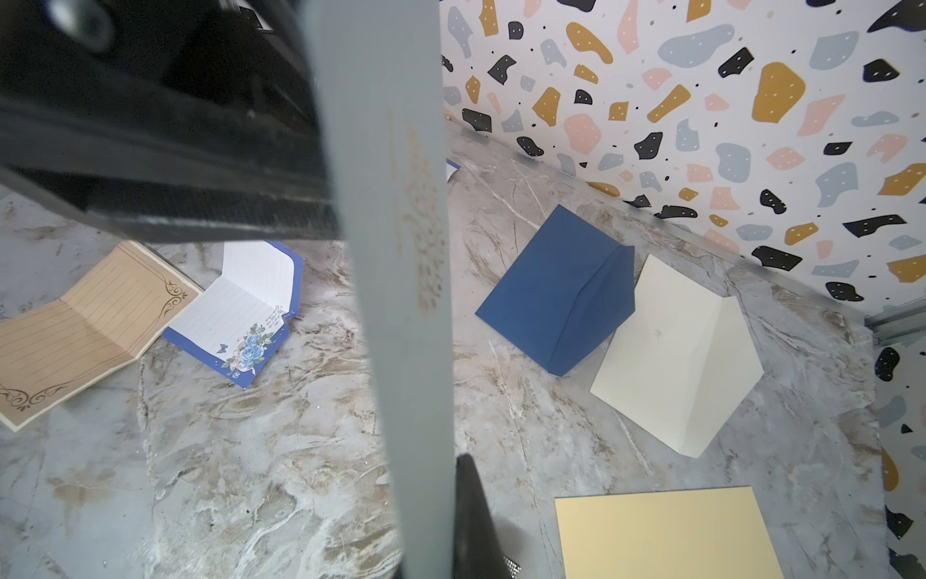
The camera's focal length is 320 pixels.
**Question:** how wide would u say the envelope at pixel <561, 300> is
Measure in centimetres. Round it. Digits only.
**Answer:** 15

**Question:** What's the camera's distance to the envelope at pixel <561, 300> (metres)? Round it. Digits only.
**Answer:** 0.43

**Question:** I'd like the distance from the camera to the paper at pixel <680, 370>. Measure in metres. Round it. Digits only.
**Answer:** 0.40

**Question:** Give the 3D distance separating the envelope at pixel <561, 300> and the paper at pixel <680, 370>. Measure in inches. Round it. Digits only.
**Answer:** 6

